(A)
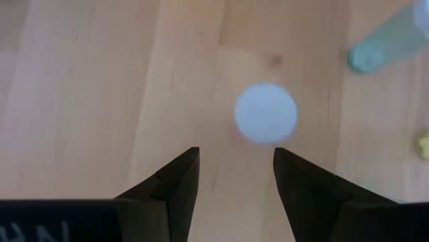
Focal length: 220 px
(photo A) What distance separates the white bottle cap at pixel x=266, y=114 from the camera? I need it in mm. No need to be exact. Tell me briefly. Looks like 147 mm.
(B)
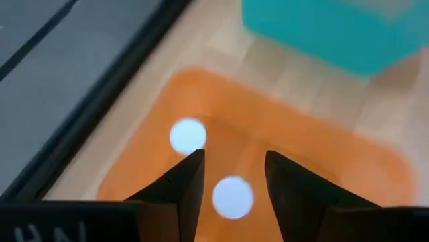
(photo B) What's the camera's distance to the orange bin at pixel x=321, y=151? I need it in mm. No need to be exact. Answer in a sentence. It's 214 mm away.
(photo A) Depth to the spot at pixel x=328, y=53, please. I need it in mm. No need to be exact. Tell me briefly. Approximately 155 mm.
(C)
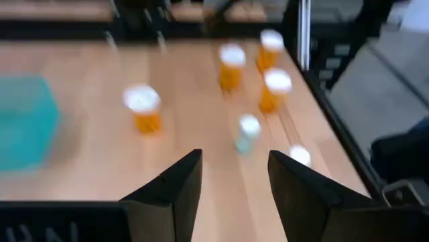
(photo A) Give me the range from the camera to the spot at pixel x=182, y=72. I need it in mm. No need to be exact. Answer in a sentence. The spot at pixel x=182, y=72 sits about 150 mm away.
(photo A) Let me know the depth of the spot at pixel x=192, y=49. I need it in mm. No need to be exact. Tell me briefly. About 152 mm.
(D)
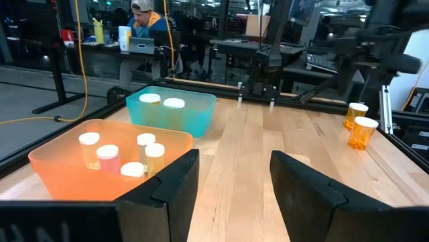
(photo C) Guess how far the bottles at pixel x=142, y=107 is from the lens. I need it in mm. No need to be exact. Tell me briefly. About 295 mm from the camera.
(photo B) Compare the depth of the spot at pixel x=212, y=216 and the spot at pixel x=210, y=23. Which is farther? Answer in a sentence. That would be the spot at pixel x=210, y=23.
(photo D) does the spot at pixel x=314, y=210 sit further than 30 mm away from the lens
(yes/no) Yes
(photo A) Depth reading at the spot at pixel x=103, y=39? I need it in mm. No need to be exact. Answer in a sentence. I'd say 151 mm.
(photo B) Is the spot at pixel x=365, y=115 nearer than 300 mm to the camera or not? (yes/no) Yes
